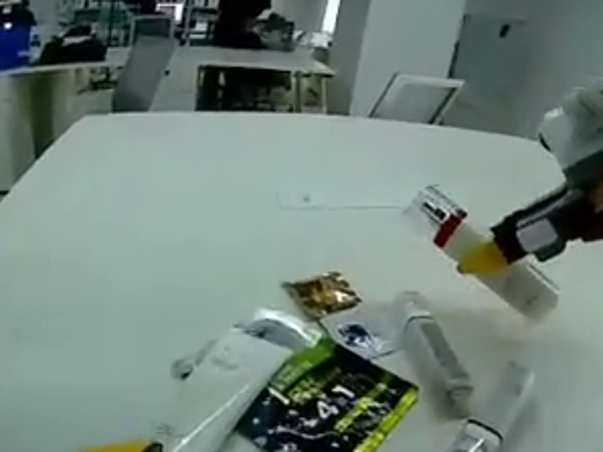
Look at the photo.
Prompt: Estimate the camera's range to the white round table at <156, 232>. (in m)
Response: About 0.51 meters

Prompt: Checking: how far is the surface at <405, 244> from my camera right now in m?
Response: About 0.53 meters

Prompt: Identify the one closer to the camera: the surface at <423, 426> or the surface at <306, 292>.
Response: The surface at <423, 426>

Prompt: Compute the depth of the surface at <187, 414> in camera coordinates. (in m)
Response: About 0.25 meters

